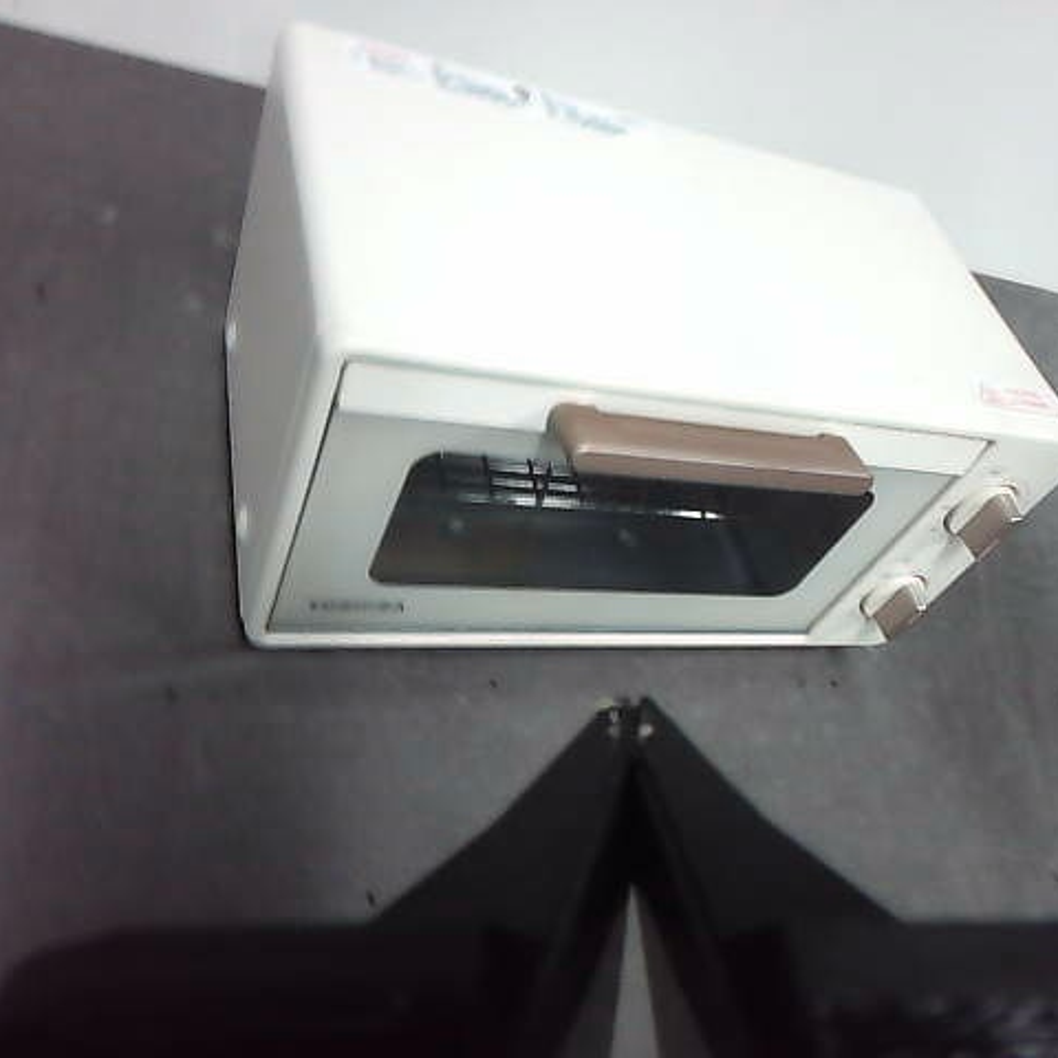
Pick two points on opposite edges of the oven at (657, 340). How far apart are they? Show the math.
Physical size: about 26.6 cm
Opposite edges: (657, 124), (657, 646)
Size in pixels = 646 - 124 = 522 px
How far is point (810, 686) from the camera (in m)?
0.589
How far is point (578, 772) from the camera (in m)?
0.106
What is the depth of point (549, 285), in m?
0.378
